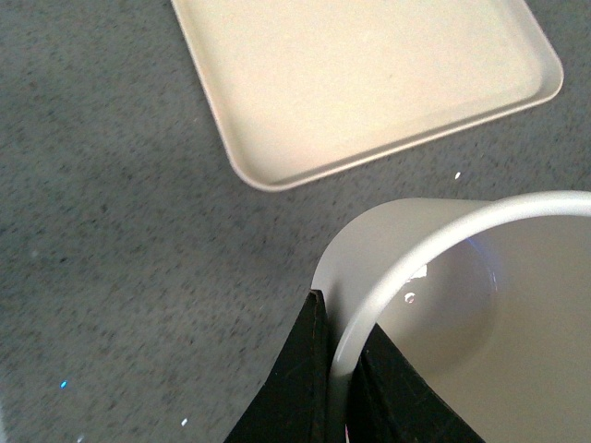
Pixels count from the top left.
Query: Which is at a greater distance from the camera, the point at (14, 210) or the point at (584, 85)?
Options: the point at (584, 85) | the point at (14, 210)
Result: the point at (584, 85)
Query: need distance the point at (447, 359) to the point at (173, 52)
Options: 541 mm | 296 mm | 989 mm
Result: 296 mm
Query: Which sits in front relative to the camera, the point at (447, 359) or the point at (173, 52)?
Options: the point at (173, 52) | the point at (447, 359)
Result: the point at (447, 359)
